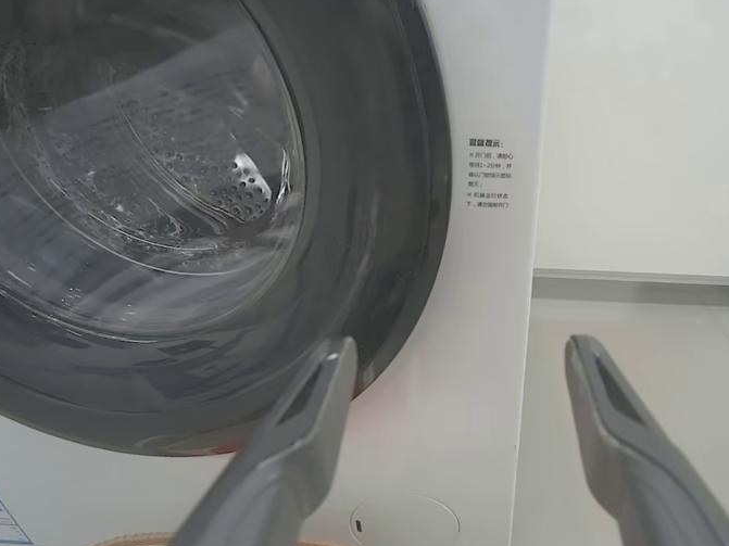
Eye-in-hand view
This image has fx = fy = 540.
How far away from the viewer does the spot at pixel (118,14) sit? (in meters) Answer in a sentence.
The distance from the camera to the spot at pixel (118,14) is 0.412 m.
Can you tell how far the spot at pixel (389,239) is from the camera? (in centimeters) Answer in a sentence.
The distance between the lens and the spot at pixel (389,239) is 38.4 cm.
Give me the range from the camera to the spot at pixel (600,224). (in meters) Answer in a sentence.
In this image, the depth of the spot at pixel (600,224) is roughly 0.995 m.
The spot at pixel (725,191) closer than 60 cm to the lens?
no
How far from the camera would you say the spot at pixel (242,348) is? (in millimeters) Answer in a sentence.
Relative to the camera, the spot at pixel (242,348) sits at a depth of 444 mm.
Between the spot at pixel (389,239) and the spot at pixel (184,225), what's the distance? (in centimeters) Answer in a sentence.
Between the spot at pixel (389,239) and the spot at pixel (184,225), the distance is 18.6 cm.
